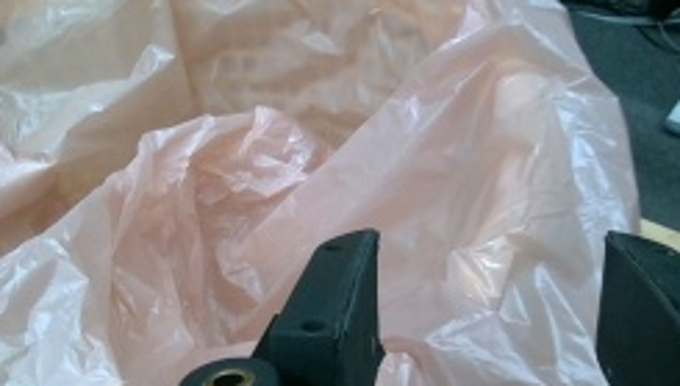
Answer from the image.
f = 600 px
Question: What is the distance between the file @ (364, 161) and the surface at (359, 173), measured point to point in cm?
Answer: no file in this image

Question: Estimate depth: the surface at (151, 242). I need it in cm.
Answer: 25.5 cm

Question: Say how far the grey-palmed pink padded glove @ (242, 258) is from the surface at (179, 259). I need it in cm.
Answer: no grey-palmed pink padded glove in this image

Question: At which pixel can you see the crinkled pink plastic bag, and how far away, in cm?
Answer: (126, 184), 23.3 cm

